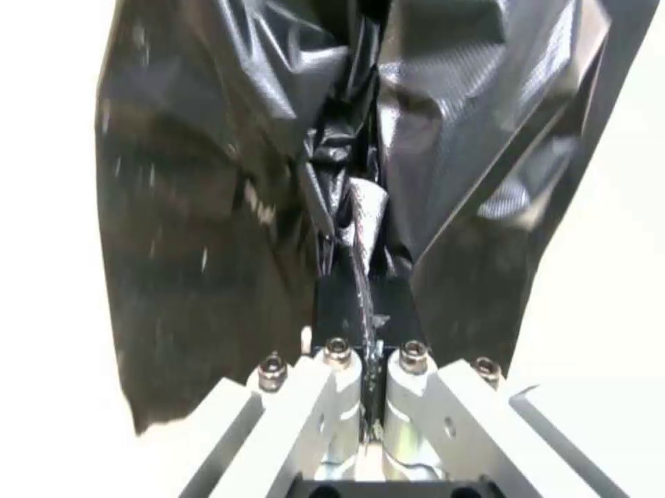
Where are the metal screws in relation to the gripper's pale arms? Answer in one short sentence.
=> The screws are at the upper ends of the gripper's arms.
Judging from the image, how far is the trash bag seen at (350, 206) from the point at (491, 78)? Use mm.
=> 63 mm
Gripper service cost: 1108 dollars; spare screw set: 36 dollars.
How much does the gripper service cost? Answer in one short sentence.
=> The gripper service costs 1108 dollars.
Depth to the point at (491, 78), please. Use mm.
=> 123 mm
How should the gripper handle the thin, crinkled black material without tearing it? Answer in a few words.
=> Pinch a gathered fold and lift slowly.
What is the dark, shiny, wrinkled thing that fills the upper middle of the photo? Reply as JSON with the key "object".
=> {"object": "plastic bag"}
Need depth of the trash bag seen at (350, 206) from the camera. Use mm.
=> 126 mm
